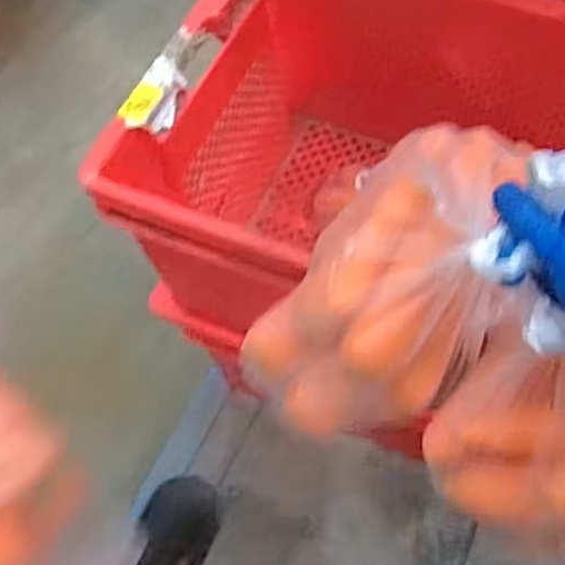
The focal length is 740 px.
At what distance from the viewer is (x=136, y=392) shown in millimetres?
1389

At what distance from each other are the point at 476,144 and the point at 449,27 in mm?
490

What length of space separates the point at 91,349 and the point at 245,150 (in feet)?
2.01

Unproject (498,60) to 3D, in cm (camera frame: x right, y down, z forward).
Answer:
(26.1, -26.8, 85.0)

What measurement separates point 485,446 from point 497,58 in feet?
1.97

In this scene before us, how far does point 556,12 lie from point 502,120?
0.516ft

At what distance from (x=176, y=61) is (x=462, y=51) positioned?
346 millimetres

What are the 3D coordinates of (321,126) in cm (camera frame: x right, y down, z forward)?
(5.9, -23.1, 106.8)

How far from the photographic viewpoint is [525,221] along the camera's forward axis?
0.31 meters

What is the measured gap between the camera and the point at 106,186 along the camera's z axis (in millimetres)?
721

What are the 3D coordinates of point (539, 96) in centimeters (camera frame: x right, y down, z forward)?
(31.3, -22.7, 85.4)

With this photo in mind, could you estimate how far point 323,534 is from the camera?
3.508 ft

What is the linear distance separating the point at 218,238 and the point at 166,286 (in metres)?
0.25

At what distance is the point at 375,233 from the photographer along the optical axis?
420 millimetres

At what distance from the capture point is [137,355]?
1.40 m

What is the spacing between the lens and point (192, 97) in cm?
78.5

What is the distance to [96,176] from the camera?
0.73 meters

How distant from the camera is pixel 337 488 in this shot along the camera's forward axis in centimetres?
108.5
